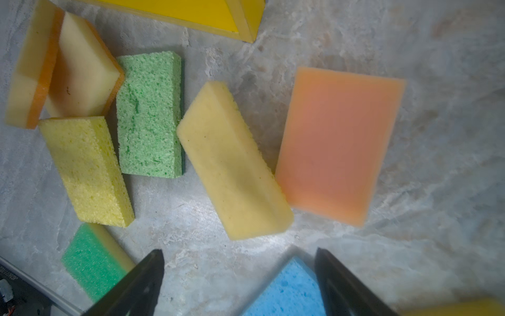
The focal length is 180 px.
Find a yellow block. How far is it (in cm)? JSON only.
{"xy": [253, 210], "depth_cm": 13.9}
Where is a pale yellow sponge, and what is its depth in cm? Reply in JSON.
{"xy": [77, 137], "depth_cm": 18.1}
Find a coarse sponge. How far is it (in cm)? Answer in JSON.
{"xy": [148, 99], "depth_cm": 17.9}
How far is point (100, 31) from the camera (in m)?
0.208
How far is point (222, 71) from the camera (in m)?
0.175
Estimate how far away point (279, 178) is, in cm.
14.3
